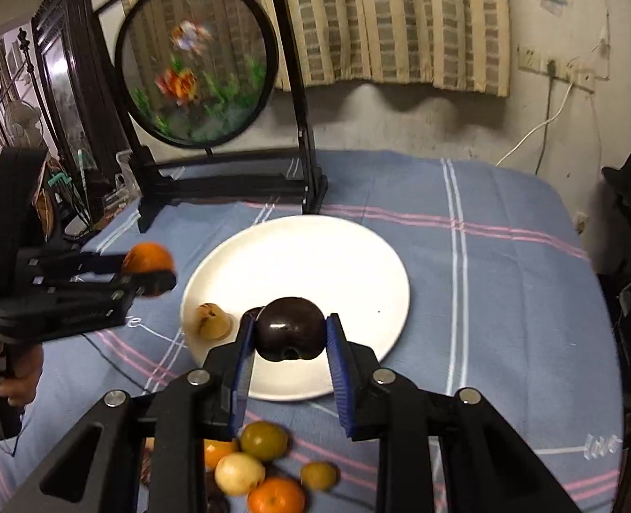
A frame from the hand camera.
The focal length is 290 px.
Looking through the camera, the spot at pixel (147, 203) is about 50.6 centimeters away.
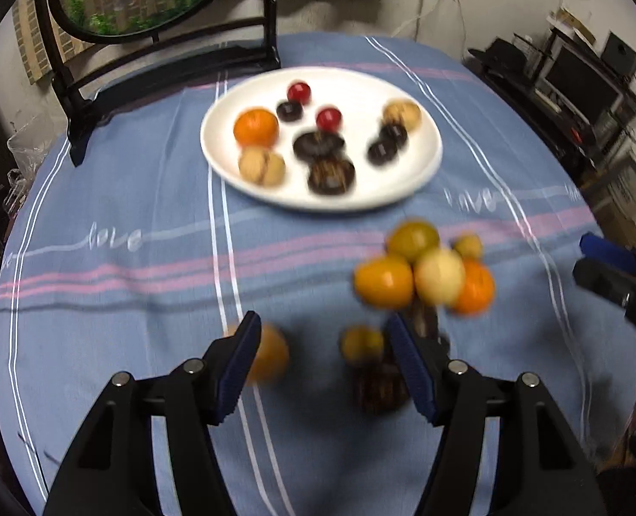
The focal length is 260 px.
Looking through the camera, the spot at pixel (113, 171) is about 23.8 centimeters away.
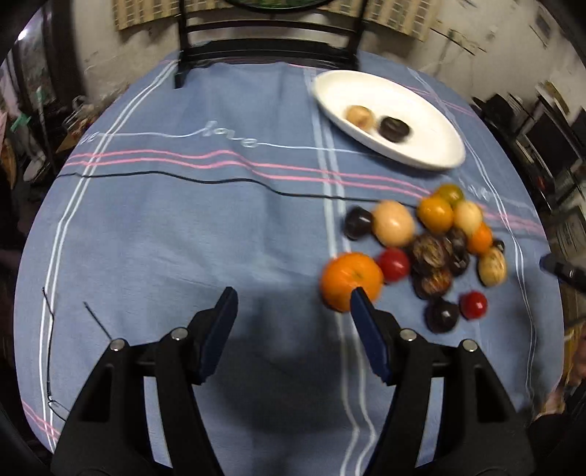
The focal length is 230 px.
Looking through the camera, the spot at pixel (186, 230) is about 17.9 centimeters away.
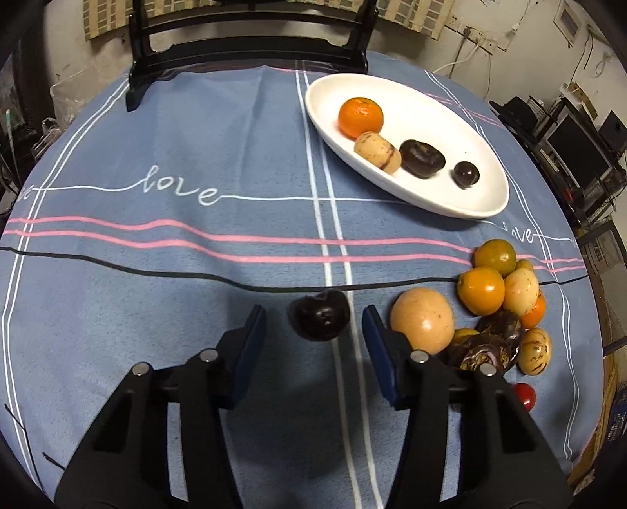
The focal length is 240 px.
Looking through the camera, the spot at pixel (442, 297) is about 13.3 centimeters away.
